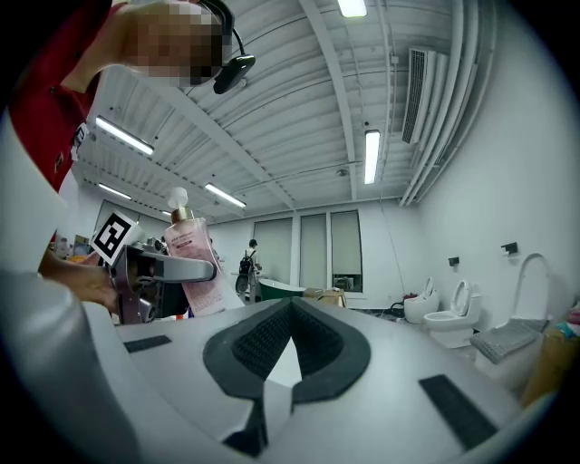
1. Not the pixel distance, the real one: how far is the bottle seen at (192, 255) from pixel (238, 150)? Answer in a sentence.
The vector from the bottle seen at (192, 255) to pixel (238, 150) has a length of 2.68 meters.
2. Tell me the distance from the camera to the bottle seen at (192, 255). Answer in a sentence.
The bottle seen at (192, 255) appears at a camera distance of 0.16 meters.
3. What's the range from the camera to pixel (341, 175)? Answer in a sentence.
Looking through the camera, pixel (341, 175) is about 2.27 meters away.
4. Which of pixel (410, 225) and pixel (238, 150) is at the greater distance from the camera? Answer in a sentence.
Between pixel (410, 225) and pixel (238, 150), the one lying at greater depth is pixel (410, 225).
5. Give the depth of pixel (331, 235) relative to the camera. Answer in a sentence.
Pixel (331, 235) sits 3.96 meters from the camera.
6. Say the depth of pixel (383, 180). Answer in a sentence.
The distance between the camera and pixel (383, 180) comes out to 2.87 meters.
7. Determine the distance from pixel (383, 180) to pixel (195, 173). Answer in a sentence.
The straight-line distance between pixel (383, 180) and pixel (195, 173) is 4.70 meters.
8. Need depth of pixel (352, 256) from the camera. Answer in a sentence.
The camera depth at pixel (352, 256) is 3.55 meters.
